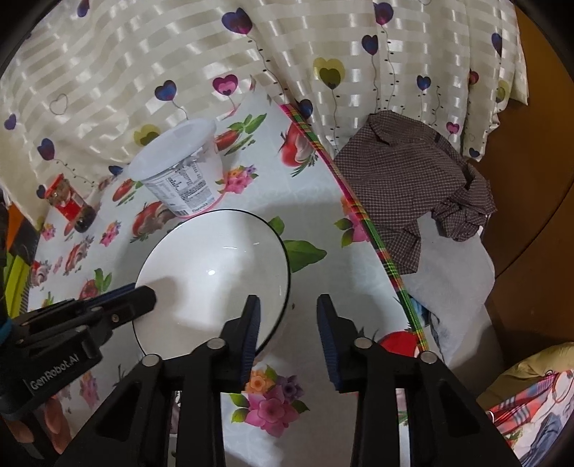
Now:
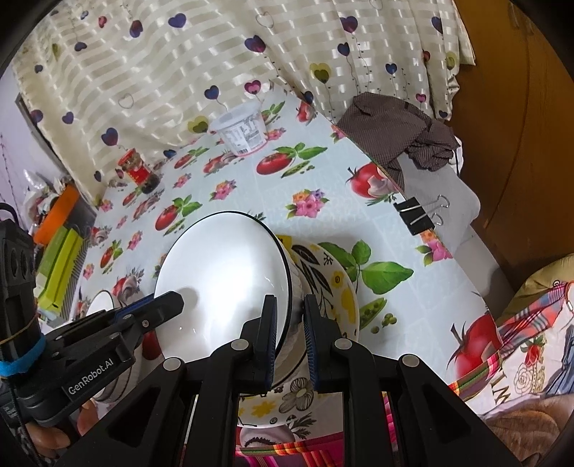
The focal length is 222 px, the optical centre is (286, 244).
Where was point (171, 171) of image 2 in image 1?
[109, 204]
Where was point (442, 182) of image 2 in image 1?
[465, 258]
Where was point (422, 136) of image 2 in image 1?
[457, 193]
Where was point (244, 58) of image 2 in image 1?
[217, 40]
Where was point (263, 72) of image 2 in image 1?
[244, 64]
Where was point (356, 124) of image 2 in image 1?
[367, 155]
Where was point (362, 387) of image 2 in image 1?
on the gripper
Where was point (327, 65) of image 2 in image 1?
[340, 63]
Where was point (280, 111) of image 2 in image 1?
[257, 130]
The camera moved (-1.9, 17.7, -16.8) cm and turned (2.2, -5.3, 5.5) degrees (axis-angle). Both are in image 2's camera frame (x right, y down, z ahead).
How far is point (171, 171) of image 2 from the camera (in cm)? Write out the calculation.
Same point in image 1: (109, 204)
Lens distortion: too large to triangulate
Estimated depth ~ 56.1 cm
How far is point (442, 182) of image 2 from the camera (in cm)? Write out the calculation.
Same point in image 1: (465, 258)
Lens distortion: too large to triangulate
Estimated depth ~ 48.8 cm
